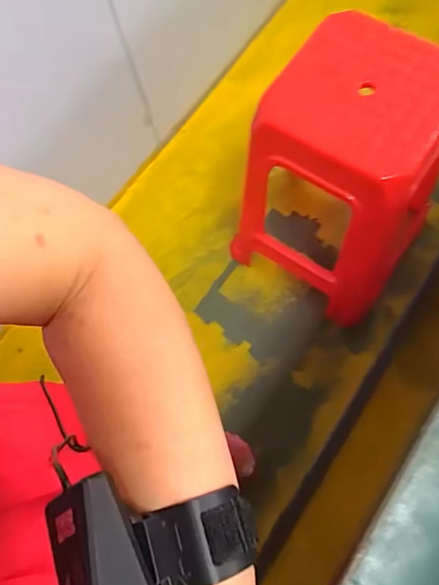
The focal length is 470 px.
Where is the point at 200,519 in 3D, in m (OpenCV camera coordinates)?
(-0.009, 0.100, 0.206)

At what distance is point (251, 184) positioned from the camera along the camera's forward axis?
0.996 metres

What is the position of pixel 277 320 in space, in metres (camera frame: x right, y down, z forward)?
(0.151, 0.074, 1.221)

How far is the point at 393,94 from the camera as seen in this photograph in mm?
776

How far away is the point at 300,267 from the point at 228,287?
0.824ft

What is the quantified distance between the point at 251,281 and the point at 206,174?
37.9 cm

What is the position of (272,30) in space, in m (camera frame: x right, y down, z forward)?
(0.180, -0.890, 1.578)

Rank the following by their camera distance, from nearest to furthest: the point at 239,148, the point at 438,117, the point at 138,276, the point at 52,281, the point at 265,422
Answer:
the point at 52,281 < the point at 138,276 < the point at 438,117 < the point at 265,422 < the point at 239,148

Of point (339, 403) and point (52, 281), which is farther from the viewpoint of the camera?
point (339, 403)

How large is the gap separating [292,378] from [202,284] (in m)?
0.351

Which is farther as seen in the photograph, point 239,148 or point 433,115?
point 239,148

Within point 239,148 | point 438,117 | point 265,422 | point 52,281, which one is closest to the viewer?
point 52,281

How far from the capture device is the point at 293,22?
157.0cm

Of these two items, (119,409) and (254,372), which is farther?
(254,372)

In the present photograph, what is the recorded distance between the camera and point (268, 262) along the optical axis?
4.162ft

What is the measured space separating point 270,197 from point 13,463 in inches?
46.44

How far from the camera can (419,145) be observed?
0.744 meters

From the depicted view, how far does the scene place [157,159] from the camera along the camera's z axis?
1465mm

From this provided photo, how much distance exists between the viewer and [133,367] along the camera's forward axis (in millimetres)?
224

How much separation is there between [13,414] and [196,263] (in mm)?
932

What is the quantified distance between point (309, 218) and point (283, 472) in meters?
0.676

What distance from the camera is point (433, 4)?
1.676m

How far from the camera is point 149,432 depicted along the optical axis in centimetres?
21.8
